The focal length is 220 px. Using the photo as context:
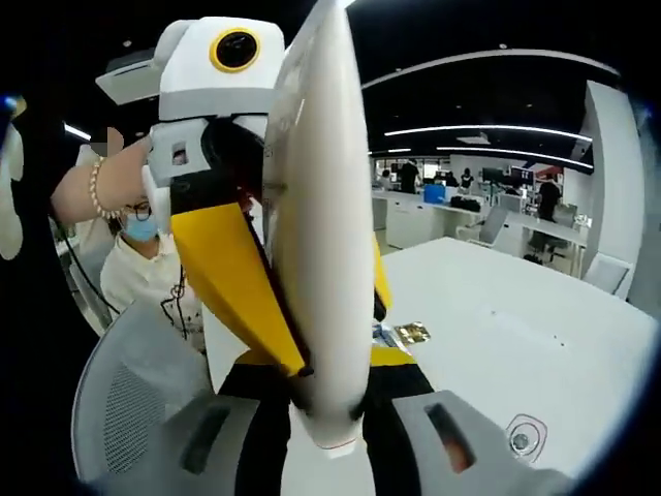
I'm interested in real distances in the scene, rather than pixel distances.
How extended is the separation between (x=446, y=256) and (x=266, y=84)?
0.891 meters

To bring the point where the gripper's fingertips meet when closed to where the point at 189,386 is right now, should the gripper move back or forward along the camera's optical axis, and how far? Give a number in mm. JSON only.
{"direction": "forward", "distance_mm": 136}

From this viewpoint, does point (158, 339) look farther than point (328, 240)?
Yes

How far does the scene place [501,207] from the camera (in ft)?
5.276

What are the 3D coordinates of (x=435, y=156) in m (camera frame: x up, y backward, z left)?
(2.459, -4.935, -2.876)

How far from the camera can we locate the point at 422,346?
36.0 cm

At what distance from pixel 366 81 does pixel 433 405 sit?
12.494 feet

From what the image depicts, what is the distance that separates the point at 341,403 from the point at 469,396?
1.066ft

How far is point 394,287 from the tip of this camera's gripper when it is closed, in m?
0.505

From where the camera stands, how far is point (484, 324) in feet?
1.251

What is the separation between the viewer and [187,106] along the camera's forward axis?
0.257 feet

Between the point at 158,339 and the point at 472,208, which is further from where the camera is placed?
the point at 472,208

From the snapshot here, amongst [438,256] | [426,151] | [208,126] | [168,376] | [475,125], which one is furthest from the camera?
[426,151]

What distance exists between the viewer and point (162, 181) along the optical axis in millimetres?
60

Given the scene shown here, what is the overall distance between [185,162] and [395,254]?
0.853m

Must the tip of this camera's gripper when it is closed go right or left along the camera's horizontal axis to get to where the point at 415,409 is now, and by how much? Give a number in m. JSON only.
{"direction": "right", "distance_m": 0.017}

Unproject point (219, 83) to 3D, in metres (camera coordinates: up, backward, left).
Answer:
(0.085, -0.078, 0.055)

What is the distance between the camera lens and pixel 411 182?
408.0 centimetres

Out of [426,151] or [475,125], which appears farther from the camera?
[426,151]

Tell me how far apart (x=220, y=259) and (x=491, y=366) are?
445 mm

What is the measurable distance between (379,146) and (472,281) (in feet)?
18.143

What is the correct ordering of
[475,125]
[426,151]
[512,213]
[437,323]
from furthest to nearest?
1. [426,151]
2. [475,125]
3. [512,213]
4. [437,323]

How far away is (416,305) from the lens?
0.499 metres

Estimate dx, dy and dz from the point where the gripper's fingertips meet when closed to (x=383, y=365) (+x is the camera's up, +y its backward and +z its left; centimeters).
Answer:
(0.5, 4.4, -1.3)

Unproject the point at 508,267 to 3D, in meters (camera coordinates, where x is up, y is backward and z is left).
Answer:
(-0.073, -0.649, -0.726)

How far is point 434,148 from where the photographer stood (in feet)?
15.791

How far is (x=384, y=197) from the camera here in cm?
318.3
